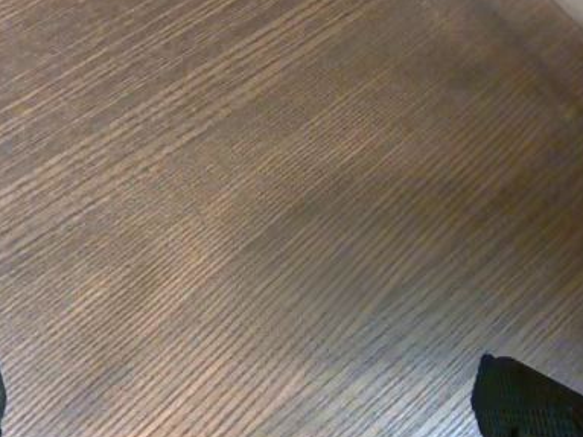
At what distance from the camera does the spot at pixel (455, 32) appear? The depth is 25.0 centimetres.
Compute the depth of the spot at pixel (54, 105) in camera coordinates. Somewhere near 19.9 centimetres.
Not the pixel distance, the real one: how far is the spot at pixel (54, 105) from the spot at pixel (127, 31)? My estimate is 4.8 centimetres.
